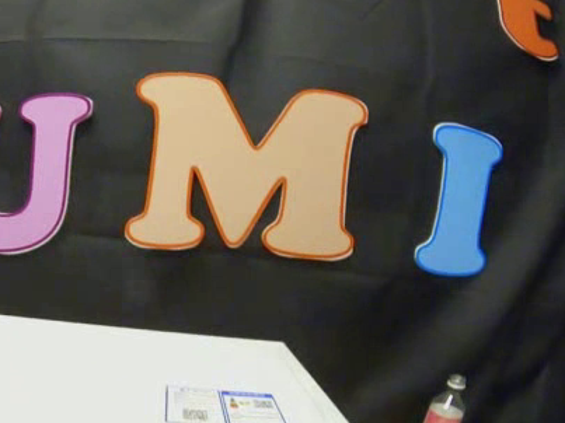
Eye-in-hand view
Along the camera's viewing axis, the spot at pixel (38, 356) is 0.311 m out.
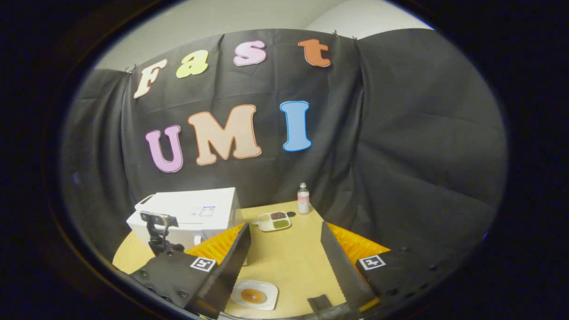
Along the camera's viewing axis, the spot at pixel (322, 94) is 0.756 m out.
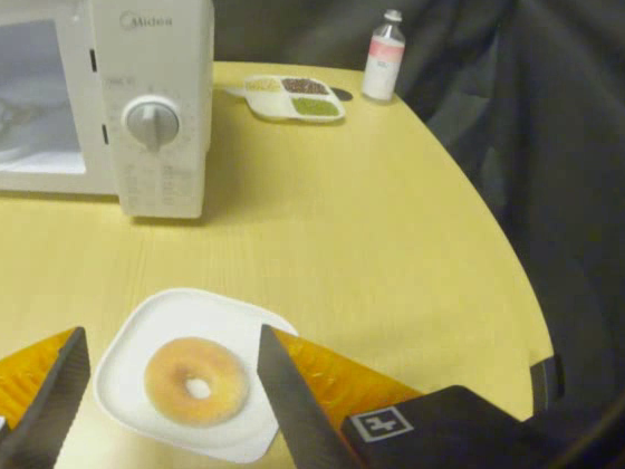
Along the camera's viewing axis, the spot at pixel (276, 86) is 0.549 m out.
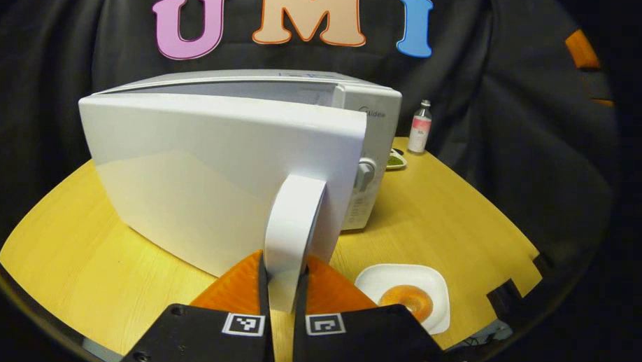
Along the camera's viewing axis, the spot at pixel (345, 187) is 0.118 m out.
